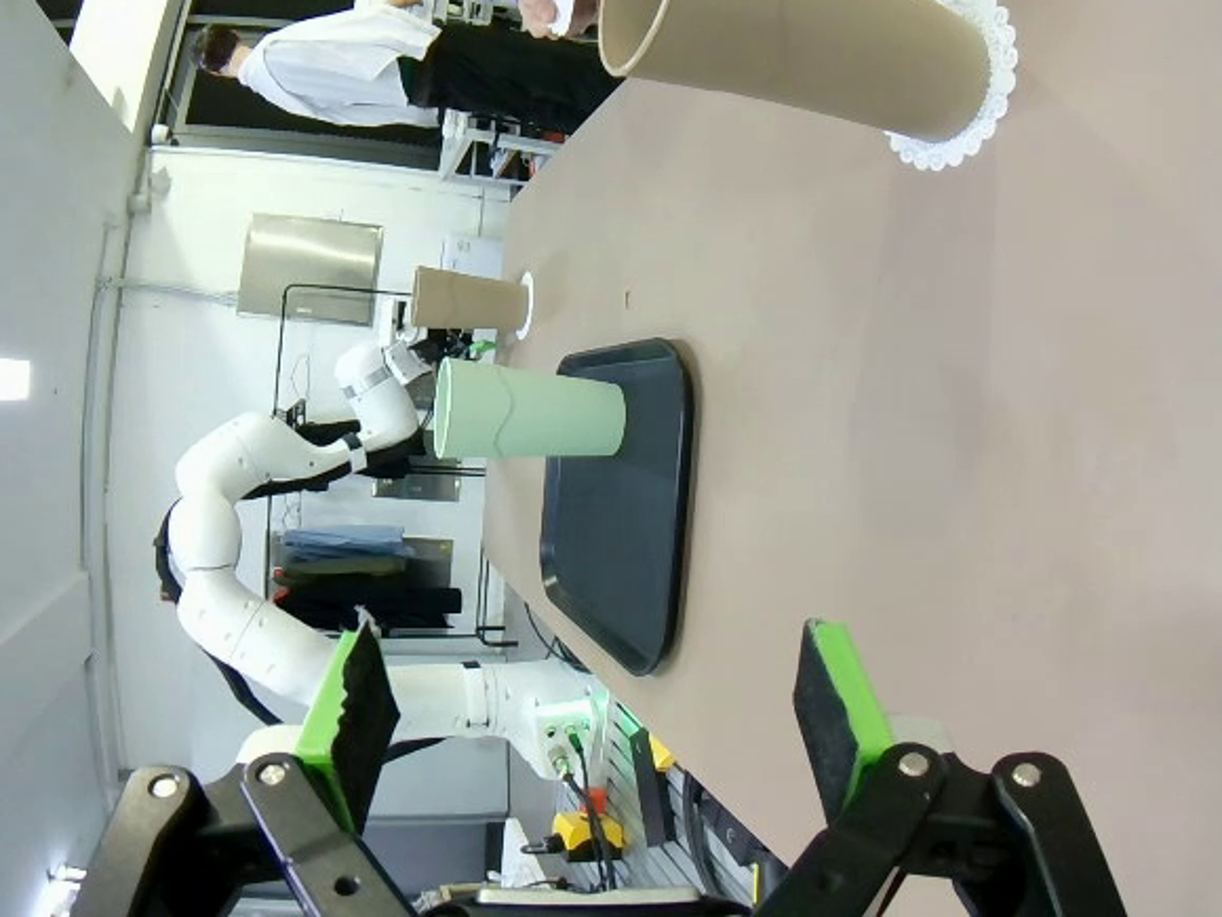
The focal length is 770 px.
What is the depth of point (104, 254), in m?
3.475
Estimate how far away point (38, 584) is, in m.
2.828
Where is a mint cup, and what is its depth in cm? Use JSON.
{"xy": [496, 410], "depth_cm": 62.0}
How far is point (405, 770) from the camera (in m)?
4.245
